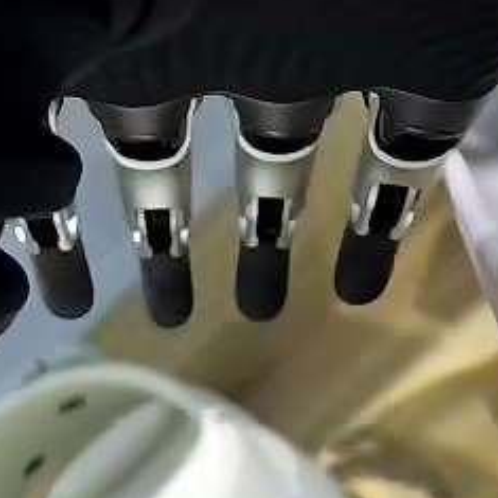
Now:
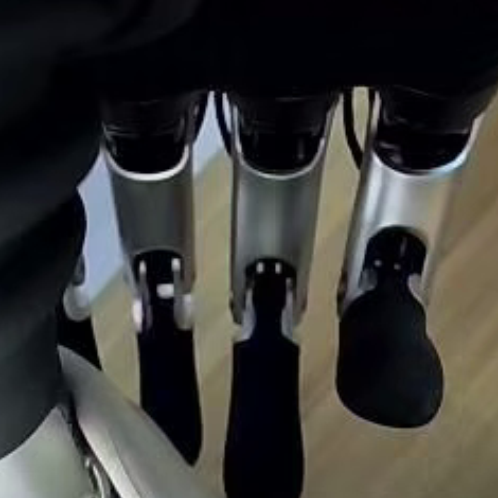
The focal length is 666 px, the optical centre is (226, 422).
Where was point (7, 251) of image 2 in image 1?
on the gripper
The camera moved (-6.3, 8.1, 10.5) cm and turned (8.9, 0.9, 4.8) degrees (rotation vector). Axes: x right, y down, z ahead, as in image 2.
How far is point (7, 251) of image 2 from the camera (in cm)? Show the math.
In image 1: it moves with the camera, so can't triangulate
Estimated depth ≈ 6.7 cm
